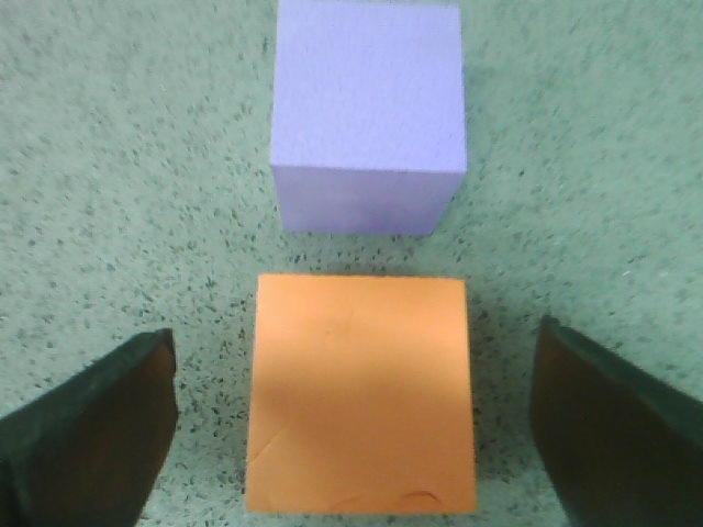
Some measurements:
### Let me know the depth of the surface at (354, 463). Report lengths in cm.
Approximately 13.9 centimetres.

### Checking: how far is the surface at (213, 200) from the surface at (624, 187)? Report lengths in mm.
~174 millimetres

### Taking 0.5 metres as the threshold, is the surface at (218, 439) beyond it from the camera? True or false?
False

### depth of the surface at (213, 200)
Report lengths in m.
It's about 0.223 metres away.

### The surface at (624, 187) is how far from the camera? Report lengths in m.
Around 0.233 metres.

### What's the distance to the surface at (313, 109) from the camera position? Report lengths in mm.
The camera is 170 millimetres from the surface at (313, 109).

